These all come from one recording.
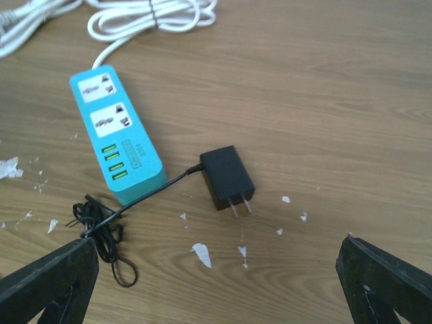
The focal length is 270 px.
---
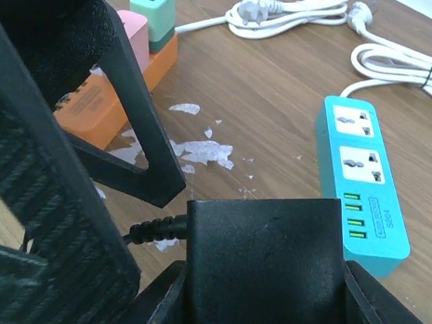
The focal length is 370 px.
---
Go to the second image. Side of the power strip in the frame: right.
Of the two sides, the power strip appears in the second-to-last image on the left.
